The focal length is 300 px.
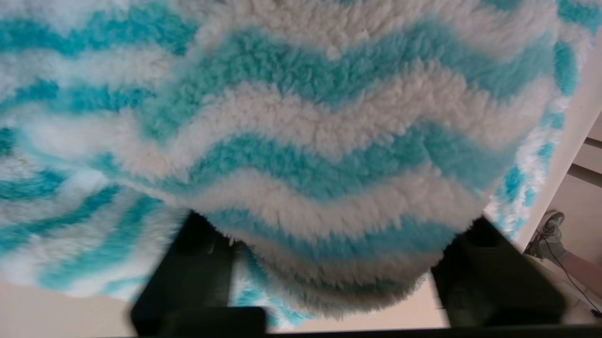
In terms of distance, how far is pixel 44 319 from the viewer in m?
0.122

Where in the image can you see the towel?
[301,141]

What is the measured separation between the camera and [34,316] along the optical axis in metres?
0.120

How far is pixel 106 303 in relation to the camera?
131 mm
